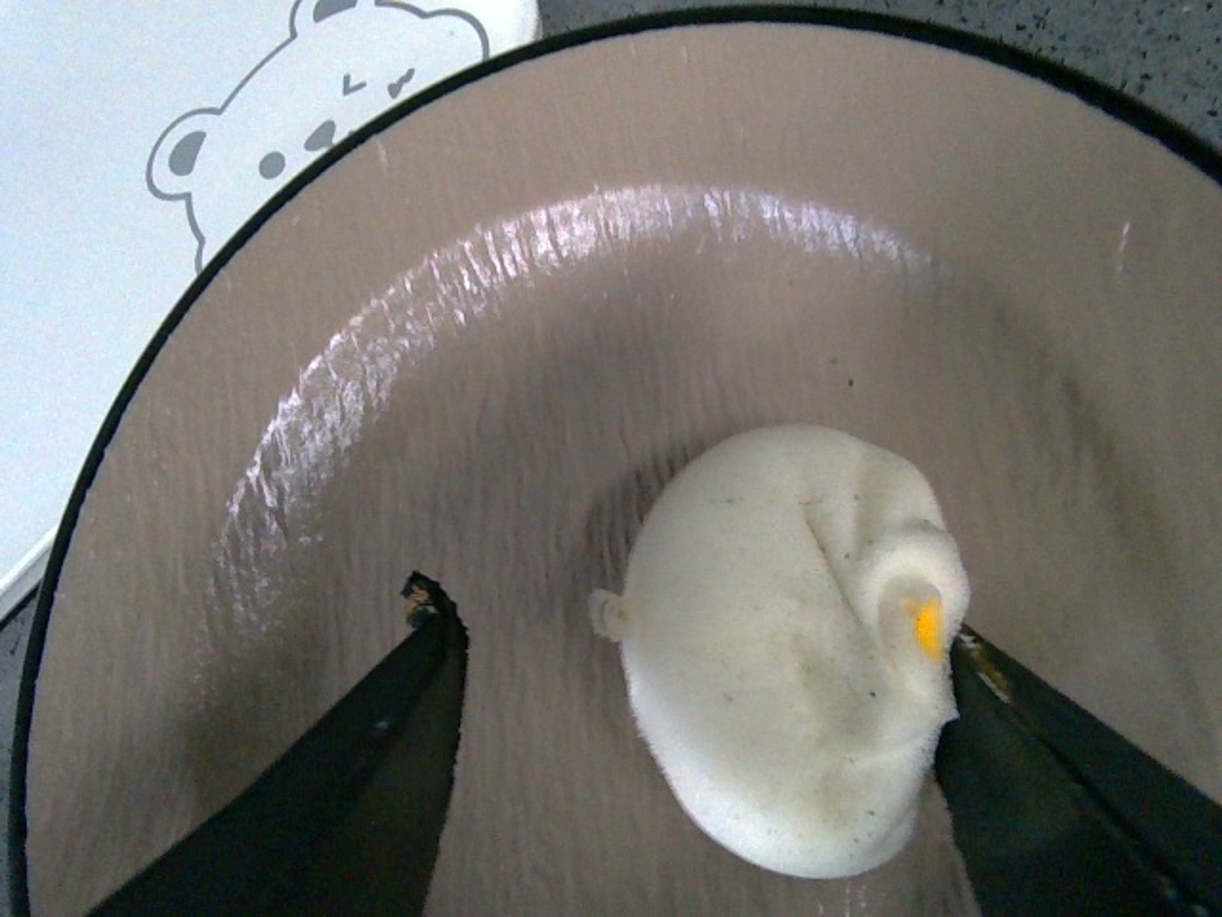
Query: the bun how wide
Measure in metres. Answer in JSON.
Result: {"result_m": 0.044}
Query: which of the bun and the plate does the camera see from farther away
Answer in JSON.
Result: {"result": "plate"}
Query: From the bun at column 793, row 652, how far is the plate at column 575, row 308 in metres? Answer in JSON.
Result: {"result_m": 0.087}
